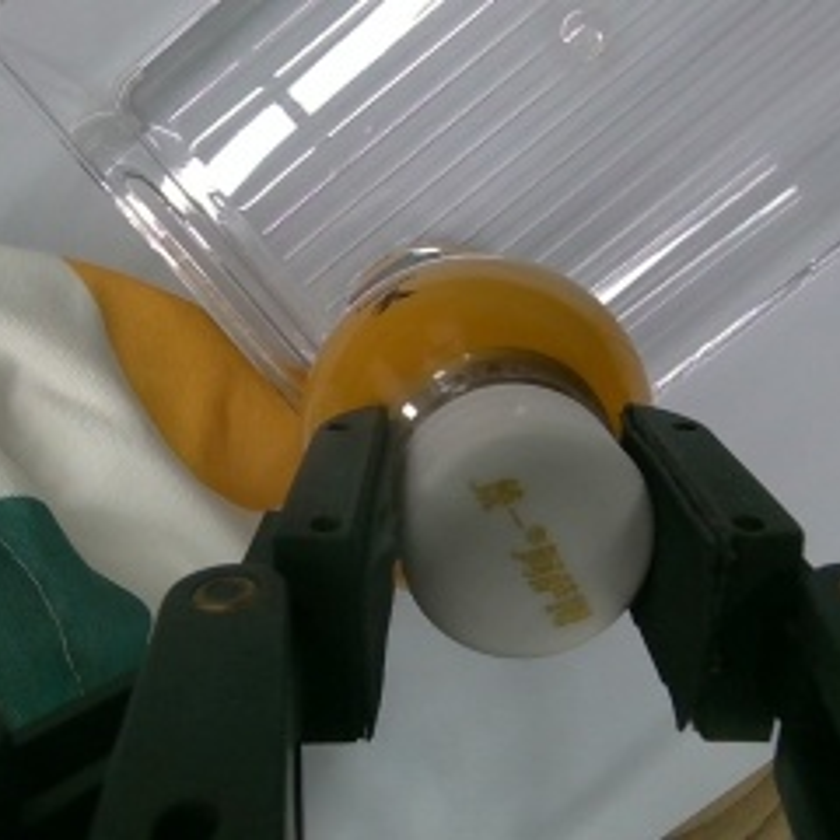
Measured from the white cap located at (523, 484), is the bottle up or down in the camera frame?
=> up
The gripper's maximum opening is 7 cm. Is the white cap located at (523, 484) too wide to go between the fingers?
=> nope
